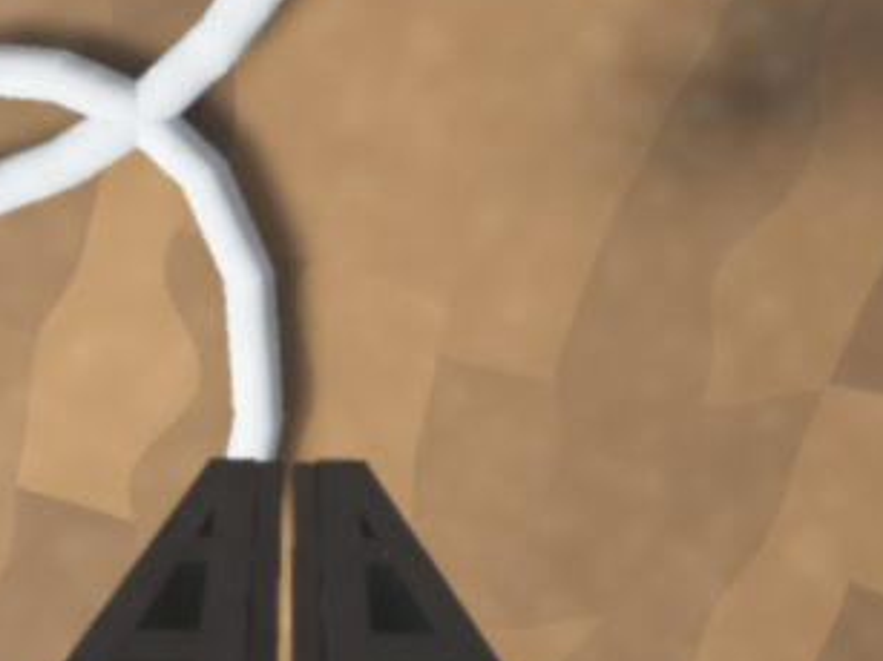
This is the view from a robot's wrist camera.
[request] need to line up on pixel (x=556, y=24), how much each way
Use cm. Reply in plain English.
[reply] Needs 3.2 cm right and 3.7 cm up to point at pixel (x=556, y=24).
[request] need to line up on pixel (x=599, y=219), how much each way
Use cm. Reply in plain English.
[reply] Needs 4.0 cm right and 1.1 cm up to point at pixel (x=599, y=219).
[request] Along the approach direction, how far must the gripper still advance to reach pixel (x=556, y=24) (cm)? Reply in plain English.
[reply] Approx. 4.8 cm.
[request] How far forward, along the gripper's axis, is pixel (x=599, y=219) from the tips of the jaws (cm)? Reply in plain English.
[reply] Around 4.8 cm to go.
